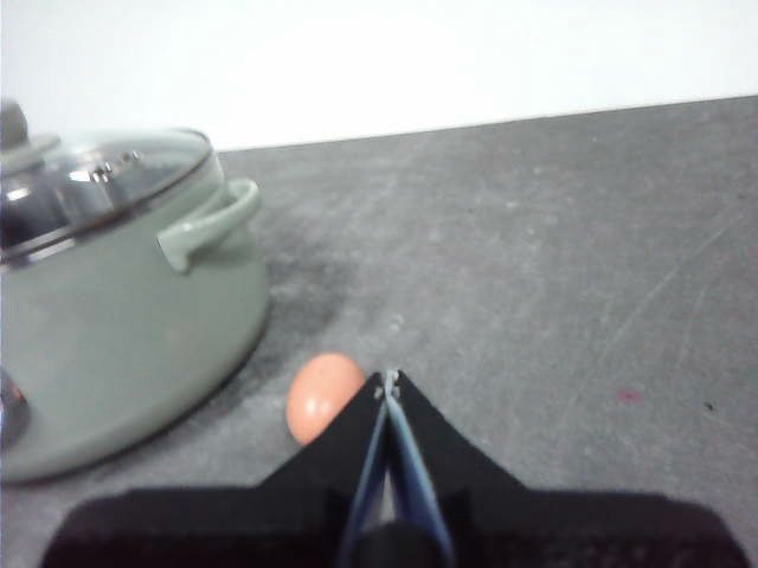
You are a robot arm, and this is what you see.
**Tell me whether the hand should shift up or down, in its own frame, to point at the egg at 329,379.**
down

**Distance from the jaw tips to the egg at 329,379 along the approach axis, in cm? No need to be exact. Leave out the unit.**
14

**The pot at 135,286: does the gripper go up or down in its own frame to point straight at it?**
down

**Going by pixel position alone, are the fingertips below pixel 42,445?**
No.

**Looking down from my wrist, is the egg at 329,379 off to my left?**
Yes.

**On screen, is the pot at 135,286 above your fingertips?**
Yes.

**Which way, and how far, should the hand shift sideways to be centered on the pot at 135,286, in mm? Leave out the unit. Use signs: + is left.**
130

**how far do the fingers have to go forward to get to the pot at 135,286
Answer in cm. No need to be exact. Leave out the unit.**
14

